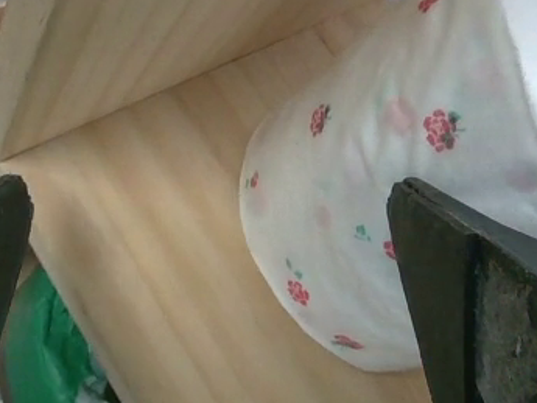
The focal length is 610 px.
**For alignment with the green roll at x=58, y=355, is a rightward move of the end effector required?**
No.

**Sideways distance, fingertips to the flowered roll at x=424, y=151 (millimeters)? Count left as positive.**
-47

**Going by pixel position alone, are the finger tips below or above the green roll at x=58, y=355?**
Above.

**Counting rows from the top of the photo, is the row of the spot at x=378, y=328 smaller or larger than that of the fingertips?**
Larger.

